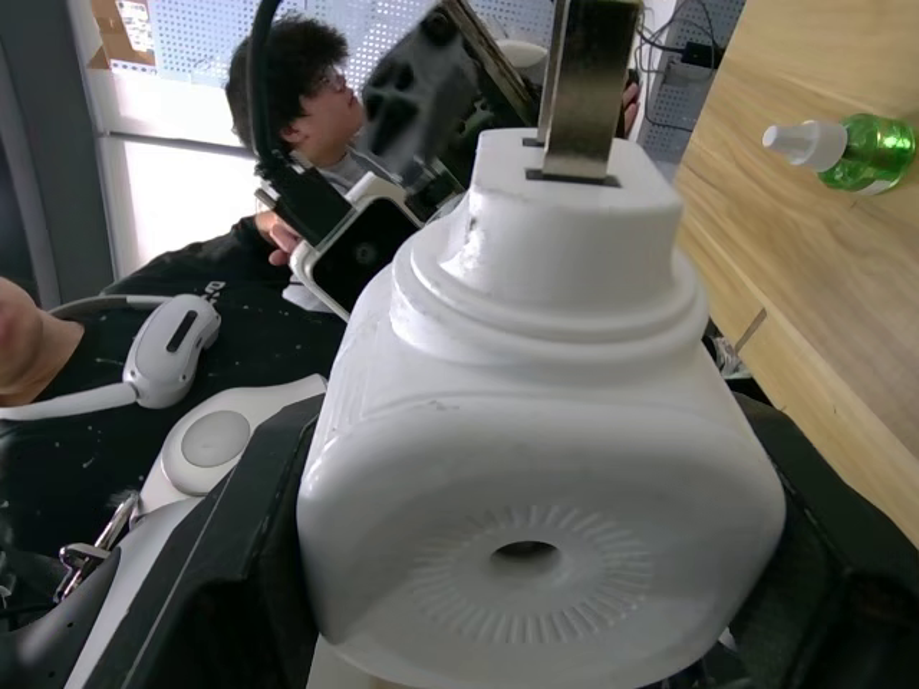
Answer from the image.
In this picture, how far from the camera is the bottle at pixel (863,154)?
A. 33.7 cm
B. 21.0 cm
A
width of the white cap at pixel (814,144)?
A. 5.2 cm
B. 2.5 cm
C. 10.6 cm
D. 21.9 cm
B
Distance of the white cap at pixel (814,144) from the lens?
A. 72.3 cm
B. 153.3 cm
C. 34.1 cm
C
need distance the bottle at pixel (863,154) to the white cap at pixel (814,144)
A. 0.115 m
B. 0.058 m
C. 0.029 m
C
